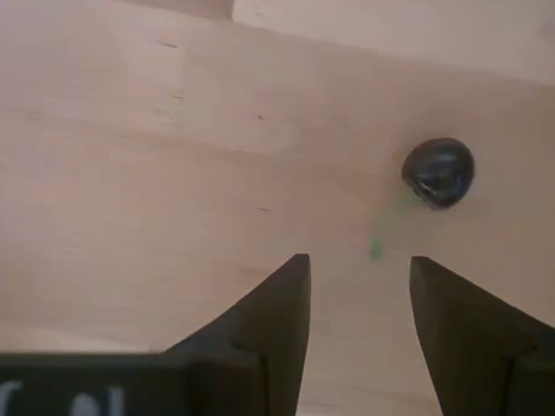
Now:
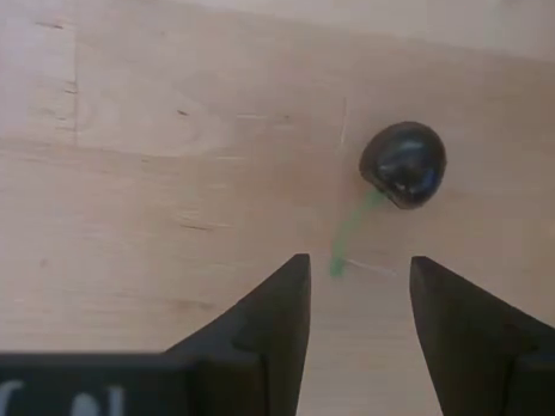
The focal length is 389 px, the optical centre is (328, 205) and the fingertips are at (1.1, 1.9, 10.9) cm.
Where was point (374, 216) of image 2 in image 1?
[409, 213]
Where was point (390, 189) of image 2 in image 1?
[424, 193]
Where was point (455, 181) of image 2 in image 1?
[483, 189]
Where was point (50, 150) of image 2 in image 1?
[160, 141]
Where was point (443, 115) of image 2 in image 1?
[478, 132]
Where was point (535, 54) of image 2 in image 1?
out of view
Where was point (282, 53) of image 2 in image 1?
[344, 74]
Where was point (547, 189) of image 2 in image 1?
out of view
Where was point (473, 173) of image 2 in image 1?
[499, 184]
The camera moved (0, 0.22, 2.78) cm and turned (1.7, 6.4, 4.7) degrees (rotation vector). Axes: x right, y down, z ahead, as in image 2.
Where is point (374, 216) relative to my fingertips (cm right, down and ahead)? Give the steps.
Match in image 1: (409, 213)
Lens distortion: small
Without the rotation = (409, 213) rotated by (-1.7, -6.4, -4.7) degrees = (365, 220)
Shift in x = 365 - 374 = -9 px, too small to triangulate
Depth ≈ 13.3 cm
Right of the camera = (x - centre x) × depth / focal length = (374 - 328) × 13.3 / 389 = 1.6 cm
Down from the camera = (y - centre y) × depth / focal length = (216 - 205) × 13.3 / 389 = 0.4 cm
Offset = (right, down, depth) - fingertips = (1.6, 0.4, 13.3) - (1.1, 1.9, 10.9) = (0.5, -1.5, 2.4) cm
Between the fingers? no
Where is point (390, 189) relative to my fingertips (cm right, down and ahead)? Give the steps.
Match in image 1: (424, 193)
Lens distortion: small
Without the rotation = (424, 193) rotated by (-1.7, -6.4, -4.7) degrees = (378, 199)
Shift in x = 378 - 390 = -12 px
Pixels from centre = 378 - 328 = 50 px
Depth = (focal length × move right - pixels from centre × move ahead) / shift = (389 × 0 - 50 × 2.78) / (-12) = (0 - 139) / (-12) = -139 / (-12) = 11.6 cm
Right of the camera = (x - centre x) × depth / focal length = (390 - 328) × 11.6 / 389 = 1.8 cm
Down from the camera = (y - centre y) × depth / focal length = (189 - 205) × 11.6 / 389 = -0.5 cm
Offset = (right, down, depth) - fingertips = (1.8, -0.5, 11.6) - (1.1, 1.9, 10.9) = (0.7, -2.4, 0.7) cm
Between the fingers? no
